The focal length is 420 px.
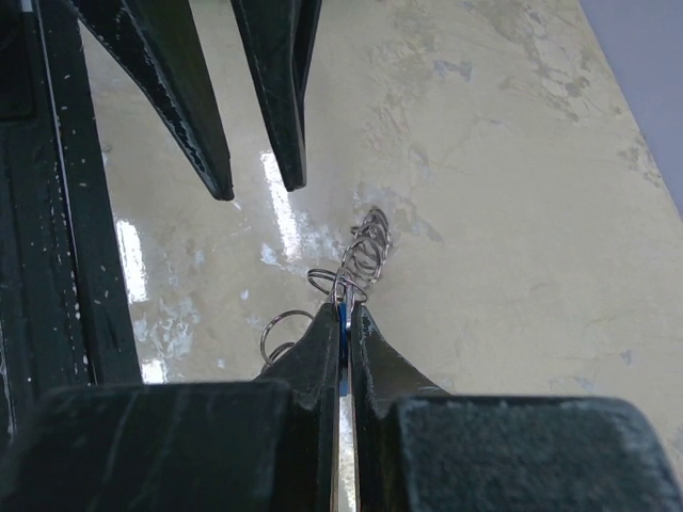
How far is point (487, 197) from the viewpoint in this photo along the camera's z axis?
1.691ft

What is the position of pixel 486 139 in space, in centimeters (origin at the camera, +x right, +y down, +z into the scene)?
(17.5, -15.9, 53.8)

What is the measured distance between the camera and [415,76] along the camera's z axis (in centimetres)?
54.1

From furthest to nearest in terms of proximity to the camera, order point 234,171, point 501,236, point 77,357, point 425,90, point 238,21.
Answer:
point 425,90
point 501,236
point 234,171
point 77,357
point 238,21

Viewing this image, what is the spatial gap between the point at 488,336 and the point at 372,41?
0.40m

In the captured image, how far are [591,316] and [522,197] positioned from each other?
166 millimetres

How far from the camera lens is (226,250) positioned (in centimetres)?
43.1

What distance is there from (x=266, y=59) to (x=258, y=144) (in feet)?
1.26

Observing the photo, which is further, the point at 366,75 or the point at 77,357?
the point at 366,75

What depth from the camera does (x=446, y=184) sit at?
20.01 inches

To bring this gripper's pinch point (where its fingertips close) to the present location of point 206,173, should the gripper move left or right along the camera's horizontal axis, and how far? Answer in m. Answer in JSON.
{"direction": "left", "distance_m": 0.042}

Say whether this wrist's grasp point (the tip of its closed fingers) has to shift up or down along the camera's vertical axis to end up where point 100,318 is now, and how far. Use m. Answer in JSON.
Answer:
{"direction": "down", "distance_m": 0.035}

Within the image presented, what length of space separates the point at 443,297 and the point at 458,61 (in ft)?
1.07

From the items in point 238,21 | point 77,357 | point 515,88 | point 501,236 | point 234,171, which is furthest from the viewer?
point 515,88

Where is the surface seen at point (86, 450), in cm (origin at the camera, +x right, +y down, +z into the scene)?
(-1.9, 1.4, 3.1)

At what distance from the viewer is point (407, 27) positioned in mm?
559

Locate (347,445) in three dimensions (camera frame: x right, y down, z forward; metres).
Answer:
(-0.003, 0.177, 0.405)

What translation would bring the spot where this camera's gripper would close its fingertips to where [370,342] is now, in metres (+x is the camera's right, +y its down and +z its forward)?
(0.007, 0.002, -0.046)

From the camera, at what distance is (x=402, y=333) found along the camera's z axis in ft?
1.47

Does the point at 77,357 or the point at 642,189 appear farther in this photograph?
the point at 642,189

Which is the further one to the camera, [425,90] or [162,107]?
[425,90]

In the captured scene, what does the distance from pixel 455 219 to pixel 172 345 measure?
1.104 feet

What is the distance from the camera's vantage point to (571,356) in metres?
0.48

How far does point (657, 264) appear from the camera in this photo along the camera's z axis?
0.54 meters

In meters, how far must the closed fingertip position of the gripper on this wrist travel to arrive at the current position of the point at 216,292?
0.30

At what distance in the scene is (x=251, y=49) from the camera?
0.10m

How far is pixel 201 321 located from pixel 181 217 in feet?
0.36
